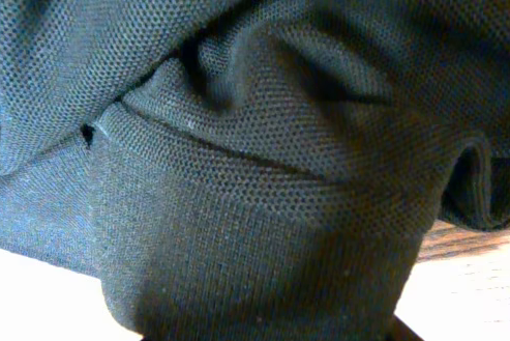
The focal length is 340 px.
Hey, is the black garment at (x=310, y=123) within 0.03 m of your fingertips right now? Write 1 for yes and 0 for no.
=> 0
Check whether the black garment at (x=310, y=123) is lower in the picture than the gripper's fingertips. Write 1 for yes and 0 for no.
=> 0
